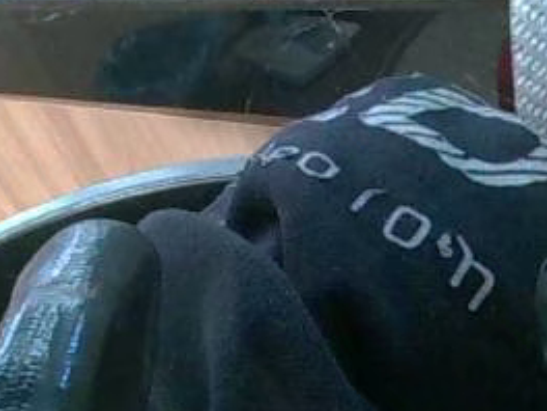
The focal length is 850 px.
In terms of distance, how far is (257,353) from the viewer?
11.9cm

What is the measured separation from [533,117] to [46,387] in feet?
1.179

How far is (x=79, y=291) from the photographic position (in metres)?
0.079

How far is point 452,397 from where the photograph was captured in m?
0.123

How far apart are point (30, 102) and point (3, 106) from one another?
0.163 feet

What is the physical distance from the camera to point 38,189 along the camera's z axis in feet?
2.738

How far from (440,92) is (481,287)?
0.057m

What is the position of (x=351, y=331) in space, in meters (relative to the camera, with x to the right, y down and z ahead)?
(0.012, 0.019, 0.129)

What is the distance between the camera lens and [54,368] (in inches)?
2.69

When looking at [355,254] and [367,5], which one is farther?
[367,5]

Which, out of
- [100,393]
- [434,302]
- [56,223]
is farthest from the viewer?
[56,223]

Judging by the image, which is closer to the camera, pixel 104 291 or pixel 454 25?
pixel 104 291

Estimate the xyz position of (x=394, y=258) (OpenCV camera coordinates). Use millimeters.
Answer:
(19, 8, 132)

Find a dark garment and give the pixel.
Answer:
[415, 312]

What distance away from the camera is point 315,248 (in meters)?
0.137

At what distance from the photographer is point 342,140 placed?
155 millimetres

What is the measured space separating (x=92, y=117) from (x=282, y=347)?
58.2 centimetres

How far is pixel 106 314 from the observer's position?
78 mm
